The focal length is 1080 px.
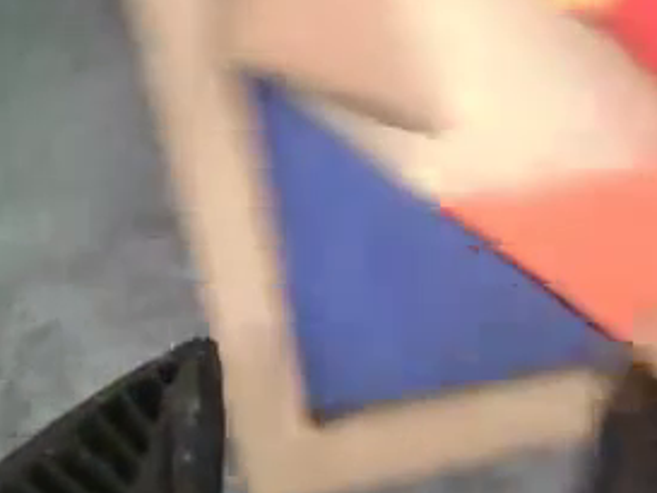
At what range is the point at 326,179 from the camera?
5.88 inches

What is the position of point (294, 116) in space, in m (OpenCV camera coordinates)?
(-0.005, -0.018, 0.147)

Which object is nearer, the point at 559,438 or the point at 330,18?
the point at 330,18

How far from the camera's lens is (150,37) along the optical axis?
0.14 metres

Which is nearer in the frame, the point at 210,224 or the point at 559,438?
the point at 210,224

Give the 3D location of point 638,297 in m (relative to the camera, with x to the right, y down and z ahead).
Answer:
(0.046, 0.007, 0.162)

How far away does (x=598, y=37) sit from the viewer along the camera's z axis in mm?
153

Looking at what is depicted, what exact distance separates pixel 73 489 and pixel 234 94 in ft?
0.20

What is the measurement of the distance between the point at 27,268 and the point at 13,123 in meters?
0.02

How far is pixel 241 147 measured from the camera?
0.476ft

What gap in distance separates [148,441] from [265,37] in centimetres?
5.7

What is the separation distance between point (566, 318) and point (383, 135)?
1.55 inches

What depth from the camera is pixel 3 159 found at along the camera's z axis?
0.15 metres

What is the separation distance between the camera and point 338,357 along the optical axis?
0.16 meters

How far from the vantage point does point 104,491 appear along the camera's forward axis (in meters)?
0.10

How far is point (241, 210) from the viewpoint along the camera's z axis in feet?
0.48

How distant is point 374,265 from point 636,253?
4.0cm

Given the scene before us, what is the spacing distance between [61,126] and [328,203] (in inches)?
1.50

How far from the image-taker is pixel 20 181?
14.7 cm

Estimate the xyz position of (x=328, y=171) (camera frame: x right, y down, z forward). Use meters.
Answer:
(0.000, -0.010, 0.149)
